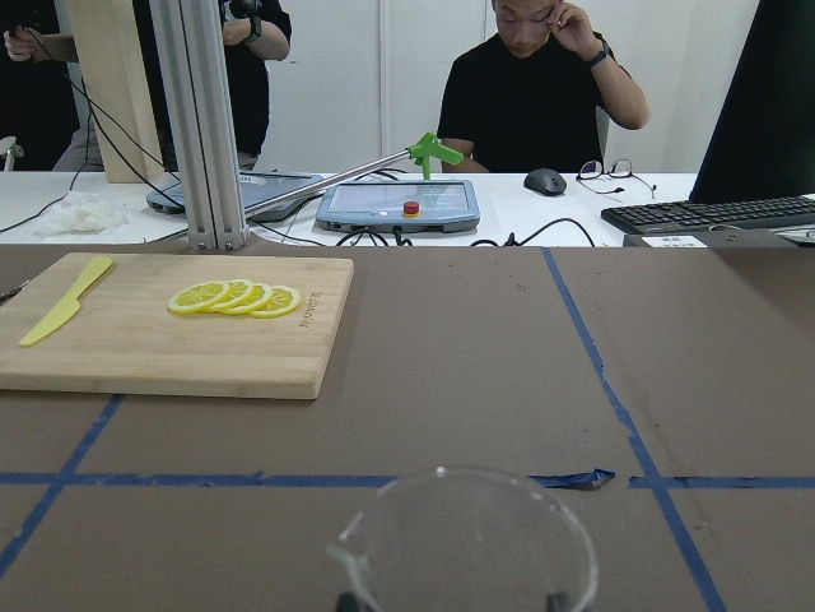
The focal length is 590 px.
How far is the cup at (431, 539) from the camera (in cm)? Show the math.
Real size ≈ 14.8 cm
Edges: (336, 539), (588, 539)
Size in pixels = 588 - 336 = 252 px
Distance from the camera = focal length * real size / size in pixels = 590 * 14.8 / 252 = 34.7 cm
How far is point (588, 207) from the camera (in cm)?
117.4
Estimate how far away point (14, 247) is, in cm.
72.8
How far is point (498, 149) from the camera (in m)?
1.649
